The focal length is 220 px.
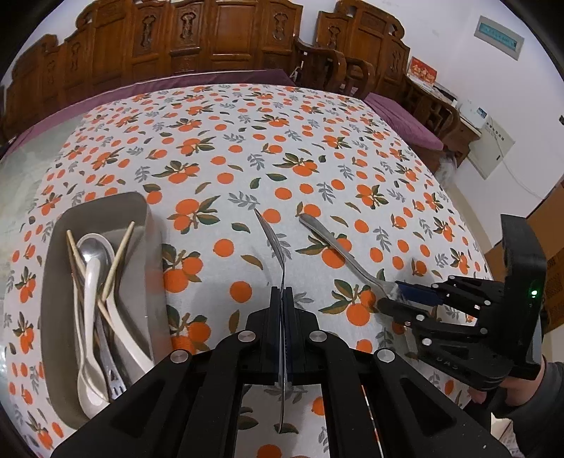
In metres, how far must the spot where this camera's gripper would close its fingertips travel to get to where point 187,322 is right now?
0.100

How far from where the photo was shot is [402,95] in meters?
1.085

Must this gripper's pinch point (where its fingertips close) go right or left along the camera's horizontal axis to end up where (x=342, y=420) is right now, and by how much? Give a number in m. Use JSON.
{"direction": "right", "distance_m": 0.016}

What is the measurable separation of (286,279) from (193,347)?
110 mm

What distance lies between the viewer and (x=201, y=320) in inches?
6.84

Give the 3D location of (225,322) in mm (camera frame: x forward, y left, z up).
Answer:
(178, 49, -73)

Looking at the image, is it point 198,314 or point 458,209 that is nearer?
point 198,314

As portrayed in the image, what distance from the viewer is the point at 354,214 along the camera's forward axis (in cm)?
27.7

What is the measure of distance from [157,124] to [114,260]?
0.294 meters

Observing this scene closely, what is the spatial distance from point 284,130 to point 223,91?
234 mm

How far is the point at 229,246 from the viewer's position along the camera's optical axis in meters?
0.218

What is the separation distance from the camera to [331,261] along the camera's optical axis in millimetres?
231

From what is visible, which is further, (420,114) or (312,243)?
(420,114)

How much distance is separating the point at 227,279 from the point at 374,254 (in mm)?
173

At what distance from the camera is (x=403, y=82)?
102.9 cm

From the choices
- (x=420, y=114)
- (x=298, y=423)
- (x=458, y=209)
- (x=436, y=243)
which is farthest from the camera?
(x=458, y=209)

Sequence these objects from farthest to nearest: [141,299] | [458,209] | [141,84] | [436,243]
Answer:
[458,209] > [141,84] > [436,243] > [141,299]

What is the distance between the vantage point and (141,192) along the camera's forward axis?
9.08 inches

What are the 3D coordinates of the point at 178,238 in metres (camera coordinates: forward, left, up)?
(0.211, 0.109, 0.002)

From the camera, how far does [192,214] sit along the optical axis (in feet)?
0.750

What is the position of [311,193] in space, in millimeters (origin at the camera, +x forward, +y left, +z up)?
(281, -40, 61)

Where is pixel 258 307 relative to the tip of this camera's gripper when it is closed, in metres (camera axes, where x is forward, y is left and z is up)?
(0.061, 0.021, -0.027)

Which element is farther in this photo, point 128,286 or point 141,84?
point 141,84

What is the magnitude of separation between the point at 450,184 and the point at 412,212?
160.6 cm

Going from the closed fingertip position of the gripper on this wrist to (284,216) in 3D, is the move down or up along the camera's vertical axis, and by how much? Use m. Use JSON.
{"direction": "up", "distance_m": 0.062}

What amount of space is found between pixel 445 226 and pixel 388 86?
133.6 centimetres

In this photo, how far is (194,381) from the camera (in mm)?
62
